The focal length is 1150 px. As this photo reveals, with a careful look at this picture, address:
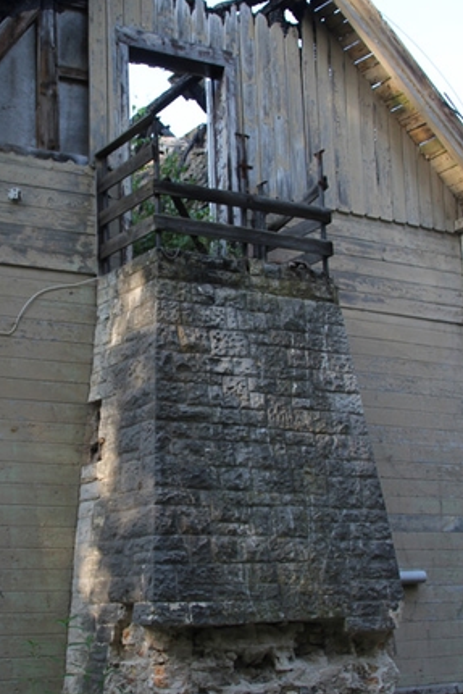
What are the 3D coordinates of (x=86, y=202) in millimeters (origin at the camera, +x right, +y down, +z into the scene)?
(-1295, -1289, 10242)

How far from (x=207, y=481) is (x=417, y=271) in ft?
14.7

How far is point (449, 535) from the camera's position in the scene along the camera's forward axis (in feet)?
39.0

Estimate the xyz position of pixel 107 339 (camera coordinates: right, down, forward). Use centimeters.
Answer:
(-107, -6, 985)

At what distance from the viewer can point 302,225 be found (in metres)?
11.6

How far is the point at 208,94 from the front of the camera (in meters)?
11.6

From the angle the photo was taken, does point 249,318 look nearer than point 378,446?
Yes

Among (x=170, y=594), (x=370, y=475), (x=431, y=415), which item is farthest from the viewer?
(x=431, y=415)

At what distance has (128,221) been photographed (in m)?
10.3

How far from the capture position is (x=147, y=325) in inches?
365

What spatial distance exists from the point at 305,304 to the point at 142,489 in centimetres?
235

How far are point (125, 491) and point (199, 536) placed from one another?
73 centimetres

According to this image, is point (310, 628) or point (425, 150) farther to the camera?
point (425, 150)

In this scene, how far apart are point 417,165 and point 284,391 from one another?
4.15 meters

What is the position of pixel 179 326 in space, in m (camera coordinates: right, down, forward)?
(-0.42, -0.16, 9.28)

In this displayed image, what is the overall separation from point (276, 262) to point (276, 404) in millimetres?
1897

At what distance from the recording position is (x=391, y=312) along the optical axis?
39.5 feet

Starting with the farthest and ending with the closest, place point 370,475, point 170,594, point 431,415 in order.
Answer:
1. point 431,415
2. point 370,475
3. point 170,594

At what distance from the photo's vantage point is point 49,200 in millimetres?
10039

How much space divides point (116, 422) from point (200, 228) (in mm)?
1785

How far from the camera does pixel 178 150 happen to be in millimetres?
14047

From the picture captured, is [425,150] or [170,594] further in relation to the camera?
[425,150]

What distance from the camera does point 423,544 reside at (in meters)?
11.6
